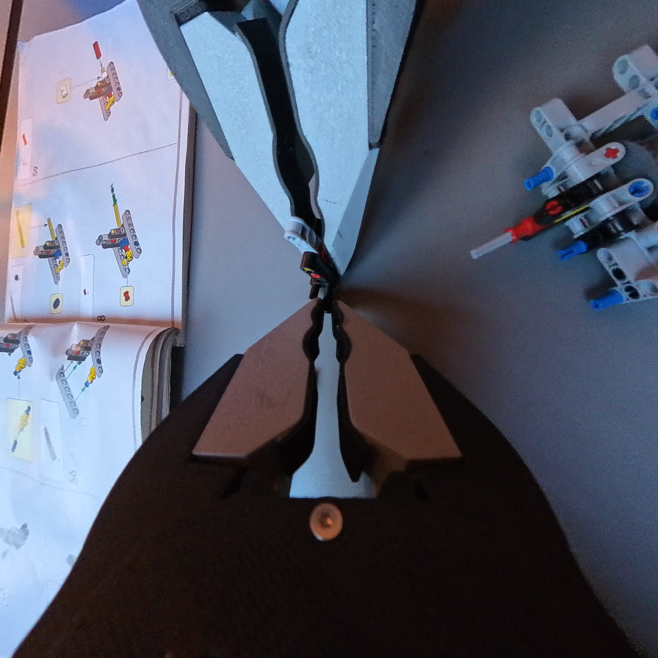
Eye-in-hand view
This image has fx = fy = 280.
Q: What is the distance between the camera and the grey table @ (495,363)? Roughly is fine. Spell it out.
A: thirteen centimetres
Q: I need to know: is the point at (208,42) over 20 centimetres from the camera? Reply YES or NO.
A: NO
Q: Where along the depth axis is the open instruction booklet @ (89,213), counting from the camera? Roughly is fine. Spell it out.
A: twenty-one centimetres
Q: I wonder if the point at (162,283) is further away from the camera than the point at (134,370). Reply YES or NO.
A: YES
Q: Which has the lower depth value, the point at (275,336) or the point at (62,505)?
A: the point at (275,336)
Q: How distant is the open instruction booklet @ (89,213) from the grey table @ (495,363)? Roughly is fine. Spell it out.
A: thirty centimetres
